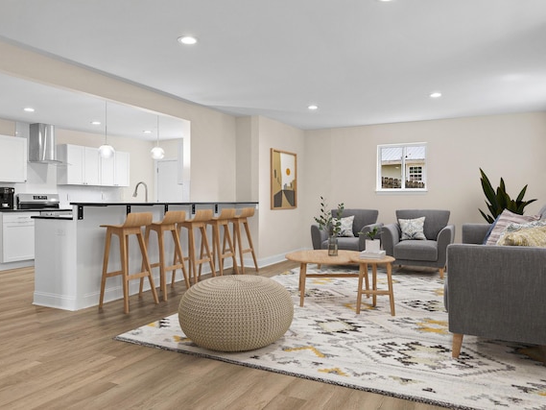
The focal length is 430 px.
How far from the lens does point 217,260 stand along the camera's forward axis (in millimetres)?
6252

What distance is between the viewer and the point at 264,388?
2.39m

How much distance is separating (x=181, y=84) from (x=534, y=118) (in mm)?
5282

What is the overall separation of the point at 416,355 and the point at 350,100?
3.85 m

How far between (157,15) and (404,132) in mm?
5257

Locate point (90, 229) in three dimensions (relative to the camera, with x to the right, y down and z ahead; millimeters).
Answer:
(-1822, 250, 4327)

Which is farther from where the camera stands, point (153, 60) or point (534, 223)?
point (153, 60)

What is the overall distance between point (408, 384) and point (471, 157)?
5.41 m

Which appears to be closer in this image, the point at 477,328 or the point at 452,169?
the point at 477,328

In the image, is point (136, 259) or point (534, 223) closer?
point (534, 223)

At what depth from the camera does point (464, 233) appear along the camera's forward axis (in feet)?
15.8

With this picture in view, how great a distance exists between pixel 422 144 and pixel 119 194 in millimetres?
6313

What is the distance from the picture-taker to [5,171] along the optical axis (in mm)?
7088

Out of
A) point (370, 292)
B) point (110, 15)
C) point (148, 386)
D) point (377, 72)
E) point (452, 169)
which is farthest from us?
point (452, 169)

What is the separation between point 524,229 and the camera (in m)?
3.02

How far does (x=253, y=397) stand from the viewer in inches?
89.7

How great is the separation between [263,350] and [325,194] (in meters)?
5.38

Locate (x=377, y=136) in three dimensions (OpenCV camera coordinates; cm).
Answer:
(188, -122, 761)

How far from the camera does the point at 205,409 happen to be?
2159 mm

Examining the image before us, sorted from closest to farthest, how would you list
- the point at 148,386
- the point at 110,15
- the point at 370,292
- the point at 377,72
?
1. the point at 148,386
2. the point at 110,15
3. the point at 370,292
4. the point at 377,72

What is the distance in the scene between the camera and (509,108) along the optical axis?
6.19m

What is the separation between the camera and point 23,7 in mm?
3033

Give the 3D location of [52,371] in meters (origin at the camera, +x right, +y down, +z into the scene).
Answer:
(-1.35, 1.02, 2.66)
